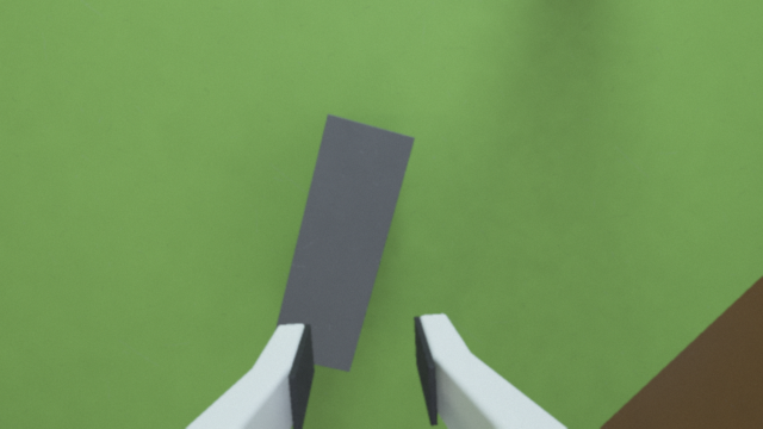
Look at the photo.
Determine the axial distance between the fingertips and the block. Use a full sentence.
Answer:
The forward offset of the block from the gripper's fingertips along the gripper's axis is 115 millimeters.
What move in the plane at right angles to the fingers makes the tool tip face the spot at pixel (531,136) head-on? Use a full sentence.
Answer:
Lining up the fingers on the spot at pixel (531,136) means moving them 124 millimeters right and 70 millimeters up.
What vertical jog, in the gripper's own frame, puts the fingertips in line with the block? Use a full sentence.
Answer:
In the end effector frame, the vertical misalignment between the approach axis and the block is 13 millimeters up.
what sideways move puts the gripper in line with the block? Use a full sentence.
Answer:
The off-center distance of the block from the gripper centerline is 11 millimeters left.
Whether the spot at pixel (18,378) is to the gripper's right. (Y/N)
Answer:
N
